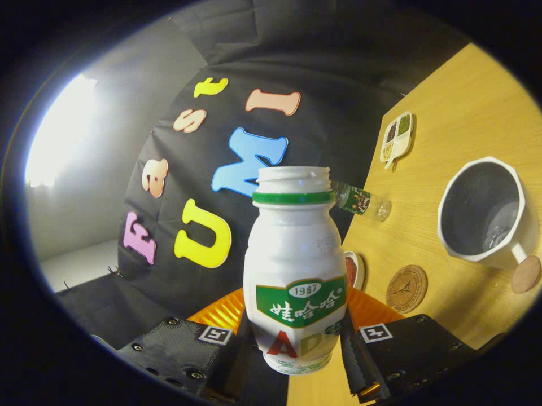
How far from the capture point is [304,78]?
73.4 centimetres

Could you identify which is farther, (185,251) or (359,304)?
(185,251)

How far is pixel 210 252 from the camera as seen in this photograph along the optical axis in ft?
2.649

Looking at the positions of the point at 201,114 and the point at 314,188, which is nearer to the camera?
the point at 314,188

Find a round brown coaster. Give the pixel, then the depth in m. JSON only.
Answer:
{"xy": [406, 288], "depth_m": 0.164}

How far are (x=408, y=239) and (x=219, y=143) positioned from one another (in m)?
0.867

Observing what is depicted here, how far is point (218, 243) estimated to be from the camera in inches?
31.72

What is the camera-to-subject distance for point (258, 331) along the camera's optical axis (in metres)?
0.081

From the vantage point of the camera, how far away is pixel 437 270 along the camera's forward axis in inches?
5.12

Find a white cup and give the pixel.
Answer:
(489, 211)

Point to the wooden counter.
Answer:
(469, 113)

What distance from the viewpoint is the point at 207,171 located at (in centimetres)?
84.3

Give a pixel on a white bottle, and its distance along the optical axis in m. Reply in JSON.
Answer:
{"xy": [295, 265], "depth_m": 0.072}

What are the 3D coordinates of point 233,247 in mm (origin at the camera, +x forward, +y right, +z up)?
(793, -171, -222)

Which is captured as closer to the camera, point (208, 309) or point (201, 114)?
point (208, 309)

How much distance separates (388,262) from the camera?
250mm

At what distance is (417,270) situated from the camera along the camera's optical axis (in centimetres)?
16.5

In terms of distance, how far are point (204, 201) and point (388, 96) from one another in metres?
1.104

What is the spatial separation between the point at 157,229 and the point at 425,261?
3.601 feet

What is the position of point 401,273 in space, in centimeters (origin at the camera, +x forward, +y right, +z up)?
(19.5, 17.9, -11.5)

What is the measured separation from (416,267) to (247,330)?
220mm
